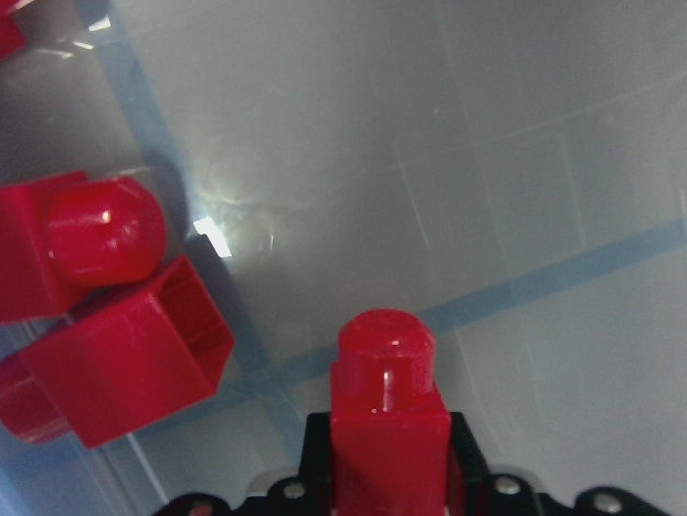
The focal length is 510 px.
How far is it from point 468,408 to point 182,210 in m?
0.12

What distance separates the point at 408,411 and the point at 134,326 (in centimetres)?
7.1

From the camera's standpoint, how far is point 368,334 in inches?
5.40

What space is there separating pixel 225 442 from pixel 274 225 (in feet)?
0.25

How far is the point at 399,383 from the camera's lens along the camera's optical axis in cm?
13.3

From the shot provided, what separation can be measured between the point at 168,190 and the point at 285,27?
5.7 cm

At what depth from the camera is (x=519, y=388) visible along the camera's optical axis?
0.577 feet

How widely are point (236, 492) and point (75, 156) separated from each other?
0.399 ft

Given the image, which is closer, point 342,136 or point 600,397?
point 342,136

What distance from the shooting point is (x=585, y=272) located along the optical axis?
0.545ft

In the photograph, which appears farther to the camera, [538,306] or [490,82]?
[538,306]

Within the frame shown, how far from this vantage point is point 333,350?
0.17 metres

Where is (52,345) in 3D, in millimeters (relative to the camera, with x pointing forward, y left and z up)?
(120, 68, -21)

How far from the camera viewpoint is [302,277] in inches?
6.28

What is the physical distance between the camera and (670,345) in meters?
0.18

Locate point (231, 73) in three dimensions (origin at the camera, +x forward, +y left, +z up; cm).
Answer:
(14.2, 3.1, 5.1)

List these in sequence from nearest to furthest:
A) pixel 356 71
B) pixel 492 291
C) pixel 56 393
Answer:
1. pixel 56 393
2. pixel 356 71
3. pixel 492 291

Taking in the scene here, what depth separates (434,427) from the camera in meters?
0.13

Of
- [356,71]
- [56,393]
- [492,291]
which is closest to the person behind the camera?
[56,393]

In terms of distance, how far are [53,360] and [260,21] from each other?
0.10m

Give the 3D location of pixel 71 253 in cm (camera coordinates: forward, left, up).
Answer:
(11.8, 6.2, 0.1)

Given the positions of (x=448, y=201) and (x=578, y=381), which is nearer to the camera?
(x=448, y=201)

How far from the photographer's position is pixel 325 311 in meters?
0.16
